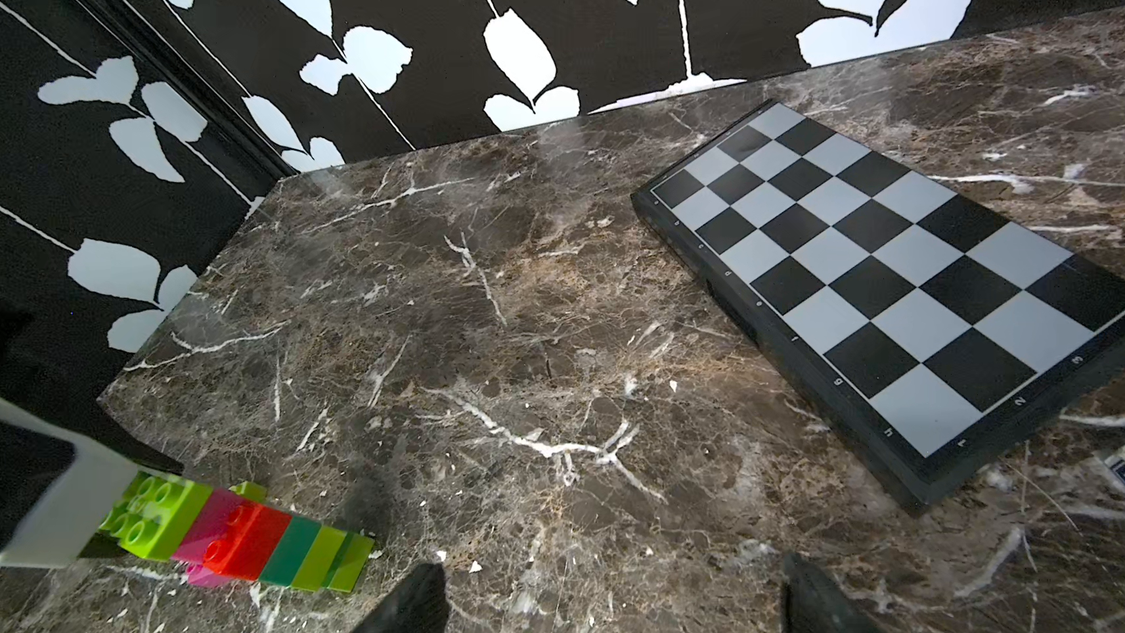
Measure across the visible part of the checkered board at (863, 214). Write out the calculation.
Real size ≈ 27.8 cm
Opposite edges: (762, 105), (1049, 415)
Size in pixels = √((1049 - 762)² + (415 - 105)²) = 422 px
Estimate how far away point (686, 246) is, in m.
0.32
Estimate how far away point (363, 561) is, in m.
0.30
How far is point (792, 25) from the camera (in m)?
0.44
